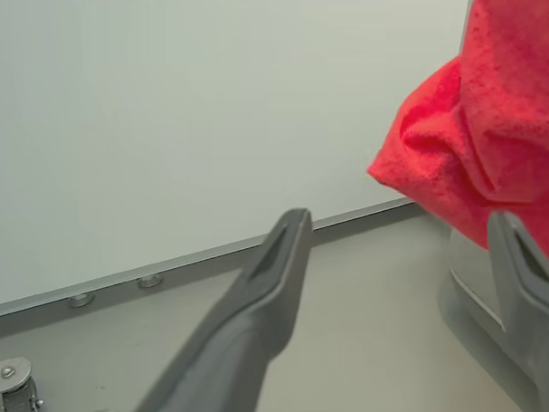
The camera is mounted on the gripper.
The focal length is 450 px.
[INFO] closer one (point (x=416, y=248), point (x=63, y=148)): point (x=63, y=148)
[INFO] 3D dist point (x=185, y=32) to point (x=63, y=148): 207mm
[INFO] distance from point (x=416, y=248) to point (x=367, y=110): 309mm
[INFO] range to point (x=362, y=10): 635mm
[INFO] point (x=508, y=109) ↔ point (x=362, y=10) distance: 562mm
